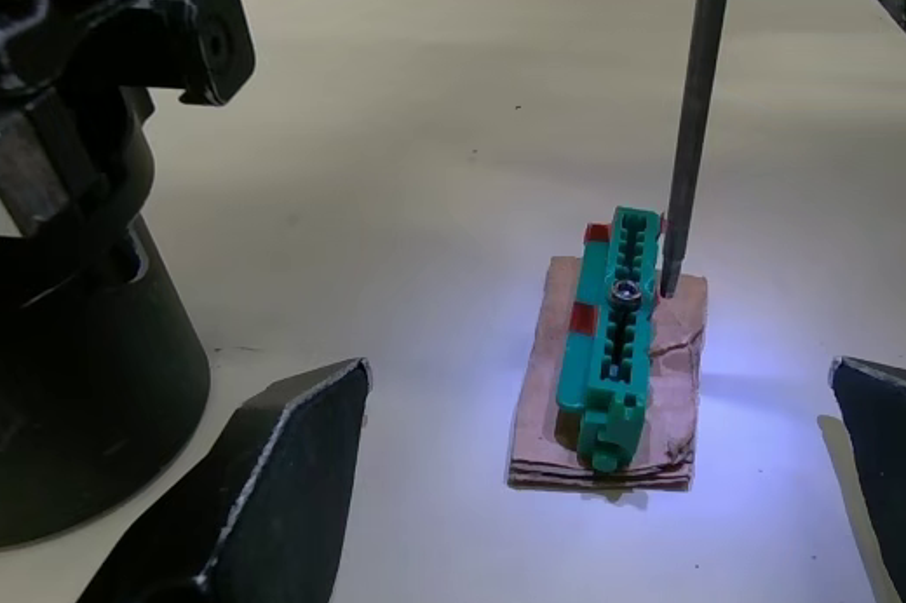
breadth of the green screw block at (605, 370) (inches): 0.5
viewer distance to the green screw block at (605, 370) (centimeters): 9.3
